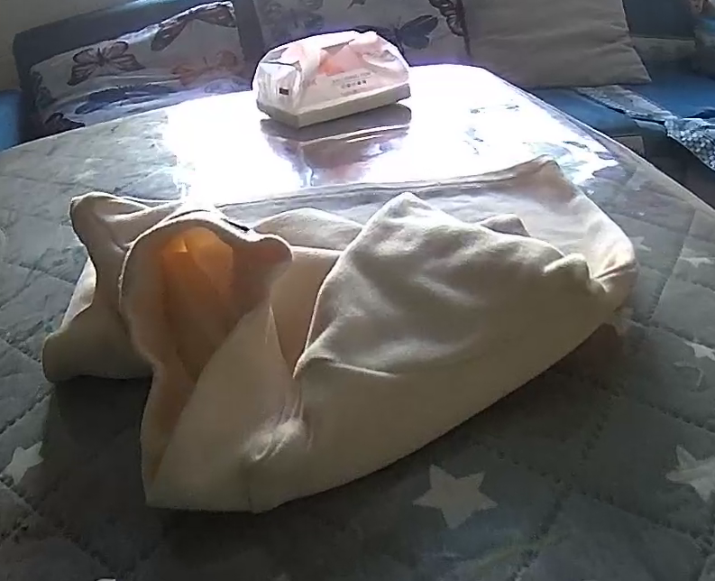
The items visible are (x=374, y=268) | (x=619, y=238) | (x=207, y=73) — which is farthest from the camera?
(x=207, y=73)

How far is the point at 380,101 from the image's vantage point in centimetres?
58.0

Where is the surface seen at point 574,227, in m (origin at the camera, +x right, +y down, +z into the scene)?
(0.112, -0.036, 0.338)

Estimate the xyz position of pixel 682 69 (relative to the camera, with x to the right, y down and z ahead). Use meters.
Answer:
(1.129, -0.832, 2.093)

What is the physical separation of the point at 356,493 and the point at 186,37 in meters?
1.812

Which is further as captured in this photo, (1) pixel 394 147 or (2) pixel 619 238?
(1) pixel 394 147

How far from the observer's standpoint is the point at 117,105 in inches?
65.80

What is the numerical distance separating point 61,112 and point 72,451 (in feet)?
5.525

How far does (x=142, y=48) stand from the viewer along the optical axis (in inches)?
68.52

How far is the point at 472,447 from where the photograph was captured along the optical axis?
0.730ft

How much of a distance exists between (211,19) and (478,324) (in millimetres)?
1794

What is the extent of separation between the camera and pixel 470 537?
0.190m

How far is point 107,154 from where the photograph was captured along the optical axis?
1.846 feet

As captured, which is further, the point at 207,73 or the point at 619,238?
the point at 207,73

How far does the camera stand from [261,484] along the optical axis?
7.62 inches

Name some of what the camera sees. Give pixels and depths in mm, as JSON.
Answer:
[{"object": "sofa", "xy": [35, 45], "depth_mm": 1751}]

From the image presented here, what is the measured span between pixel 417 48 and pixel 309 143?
1.510m

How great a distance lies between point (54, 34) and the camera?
1.754 m
